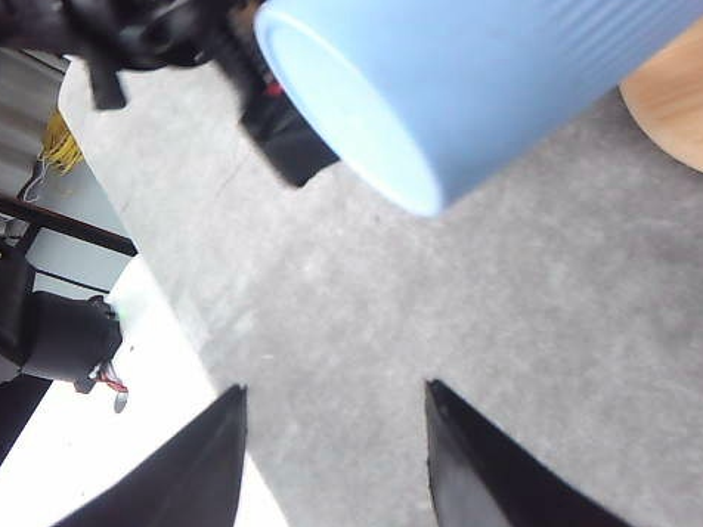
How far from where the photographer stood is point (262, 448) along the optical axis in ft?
1.172

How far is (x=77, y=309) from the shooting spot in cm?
49.9

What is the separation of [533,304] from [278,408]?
153mm

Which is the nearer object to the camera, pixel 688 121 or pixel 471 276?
pixel 688 121

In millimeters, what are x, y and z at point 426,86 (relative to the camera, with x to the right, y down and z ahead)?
(13, -30, 114)

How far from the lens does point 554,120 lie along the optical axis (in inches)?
4.94

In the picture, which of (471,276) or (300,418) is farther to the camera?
(300,418)

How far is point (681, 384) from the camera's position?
227 mm

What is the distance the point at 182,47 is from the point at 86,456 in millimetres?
363

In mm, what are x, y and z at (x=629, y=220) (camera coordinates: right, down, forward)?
(105, -16, 256)

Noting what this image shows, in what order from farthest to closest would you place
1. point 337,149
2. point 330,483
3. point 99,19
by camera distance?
1. point 330,483
2. point 99,19
3. point 337,149

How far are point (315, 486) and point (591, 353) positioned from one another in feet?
0.485

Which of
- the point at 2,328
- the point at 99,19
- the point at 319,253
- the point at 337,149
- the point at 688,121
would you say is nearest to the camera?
the point at 337,149

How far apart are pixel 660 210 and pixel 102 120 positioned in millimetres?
557

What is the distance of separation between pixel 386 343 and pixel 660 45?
215 millimetres

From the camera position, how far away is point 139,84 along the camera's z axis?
619 mm

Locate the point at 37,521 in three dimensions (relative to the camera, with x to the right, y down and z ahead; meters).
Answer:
(-0.235, 0.194, 0.502)

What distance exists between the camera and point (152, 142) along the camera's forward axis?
56.3cm

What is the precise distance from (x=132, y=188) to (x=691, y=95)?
1.462 feet

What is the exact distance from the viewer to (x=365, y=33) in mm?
112

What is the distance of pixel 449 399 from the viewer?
11.9 centimetres

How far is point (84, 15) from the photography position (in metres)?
0.206

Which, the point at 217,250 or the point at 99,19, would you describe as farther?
the point at 217,250
